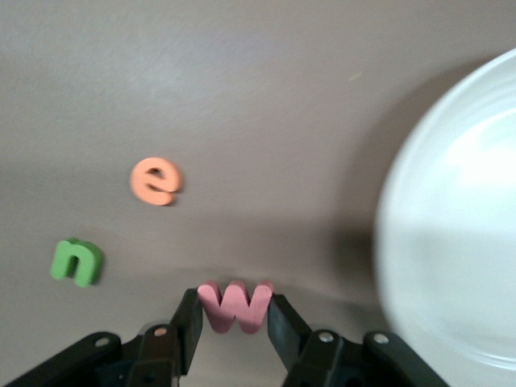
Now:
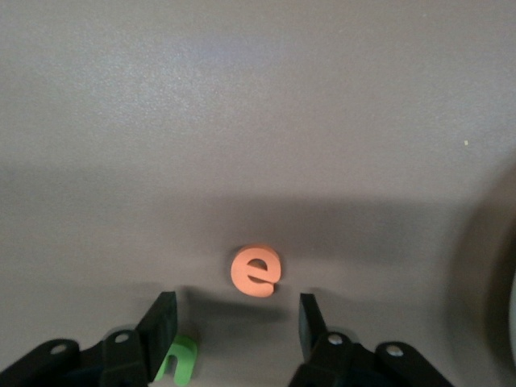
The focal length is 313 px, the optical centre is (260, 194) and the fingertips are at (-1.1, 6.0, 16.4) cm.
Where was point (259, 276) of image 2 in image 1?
[157, 185]
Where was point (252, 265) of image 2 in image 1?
[151, 174]
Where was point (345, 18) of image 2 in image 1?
out of view
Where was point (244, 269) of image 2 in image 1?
[142, 176]
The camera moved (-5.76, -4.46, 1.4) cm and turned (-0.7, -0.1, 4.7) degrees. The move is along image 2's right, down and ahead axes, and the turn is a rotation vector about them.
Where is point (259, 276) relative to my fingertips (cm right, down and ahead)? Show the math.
Same point in image 1: (157, 185)
Lens distortion: small
Corrected for the turn = (157, 185) rotated by (0.7, 0.1, -4.7) degrees = (157, 190)
Shift in x = 157 - 259 = -102 px
Pixels from centre = 157 - 260 = -103 px
Depth = (focal length · move right - pixels from centre · move ahead) / shift = (313 · (-5.76) - (-103) · 1.4) / (-102) = (-1802.88 - (-144.2)) / (-102) = -1658.68 / (-102) = 16.3 cm
Right of the camera = (x - centre x) · depth / focal length = (259 - 260) · 16.3 / 313 = -0.1 cm
Down from the camera = (y - centre y) · depth / focal length = (276 - 194) · 16.3 / 313 = 4.3 cm
From the fingertips = (right, down, depth) - fingertips = (-0.1, 4.3, 16.3) - (-1.1, 6.0, 16.4) = (1.0, -1.7, -0.1) cm
Between the fingers? maybe
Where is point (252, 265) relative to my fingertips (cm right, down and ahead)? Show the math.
Same point in image 1: (151, 174)
Lens distortion: small
Corrected for the turn = (151, 174) rotated by (0.7, 0.1, -4.7) degrees = (150, 179)
Shift in x = 150 - 252 = -102 px
Pixels from centre = 150 - 260 = -110 px
Depth = (focal length · move right - pixels from centre · move ahead) / shift = (313 · (-5.76) - (-110) · 1.4) / (-102) = (-1802.88 - (-154)) / (-102) = -1648.88 / (-102) = 16.2 cm
Right of the camera = (x - centre x) · depth / focal length = (252 - 260) · 16.2 / 313 = -0.4 cm
Down from the camera = (y - centre y) · depth / focal length = (265 - 194) · 16.2 / 313 = 3.7 cm
From the fingertips = (right, down, depth) - fingertips = (-0.4, 3.7, 16.2) - (-1.1, 6.0, 16.4) = (0.7, -2.3, -0.2) cm
Between the fingers? no
